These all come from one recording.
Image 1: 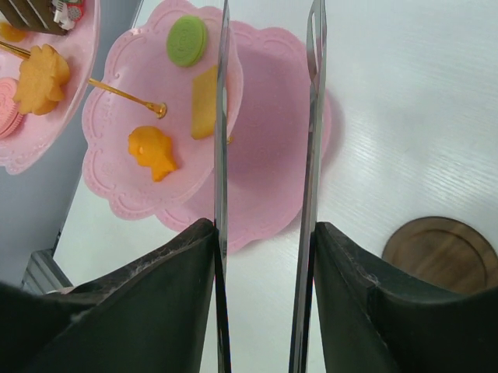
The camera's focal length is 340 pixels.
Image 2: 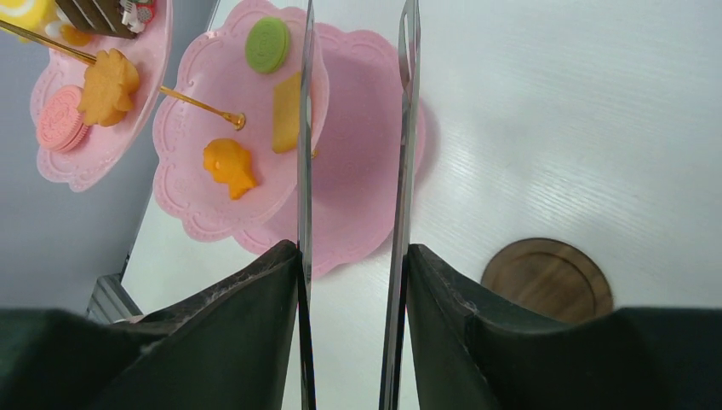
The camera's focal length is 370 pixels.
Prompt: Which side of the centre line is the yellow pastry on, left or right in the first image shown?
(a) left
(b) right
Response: a

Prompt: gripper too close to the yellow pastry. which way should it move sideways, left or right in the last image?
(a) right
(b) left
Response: a

